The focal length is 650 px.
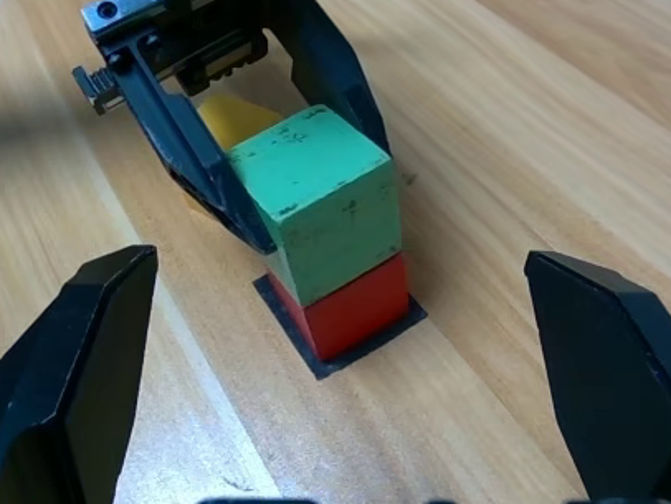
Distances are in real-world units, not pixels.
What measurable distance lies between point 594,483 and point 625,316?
2.7 centimetres

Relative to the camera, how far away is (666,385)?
89 mm

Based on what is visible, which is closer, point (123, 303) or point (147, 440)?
point (123, 303)

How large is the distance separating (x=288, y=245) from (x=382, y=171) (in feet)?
0.121

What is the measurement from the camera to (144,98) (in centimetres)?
20.8

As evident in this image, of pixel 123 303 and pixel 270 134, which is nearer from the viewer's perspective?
pixel 123 303

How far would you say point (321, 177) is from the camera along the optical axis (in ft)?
0.657

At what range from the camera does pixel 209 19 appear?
23.0cm

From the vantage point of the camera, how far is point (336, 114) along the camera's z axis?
0.734ft

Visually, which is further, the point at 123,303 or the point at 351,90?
the point at 351,90

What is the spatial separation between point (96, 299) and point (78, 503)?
29 mm

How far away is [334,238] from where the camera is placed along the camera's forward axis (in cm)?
21.1

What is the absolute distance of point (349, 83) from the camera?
8.60 inches

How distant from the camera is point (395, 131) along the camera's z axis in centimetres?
32.1

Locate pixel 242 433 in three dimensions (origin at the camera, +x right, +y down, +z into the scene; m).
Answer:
(-0.036, 0.069, 0.248)

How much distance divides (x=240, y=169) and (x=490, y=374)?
4.71 inches

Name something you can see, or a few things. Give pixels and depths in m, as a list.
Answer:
- red block (346,314): 0.244 m

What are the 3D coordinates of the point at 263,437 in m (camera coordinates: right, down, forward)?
(-0.027, 0.070, 0.246)
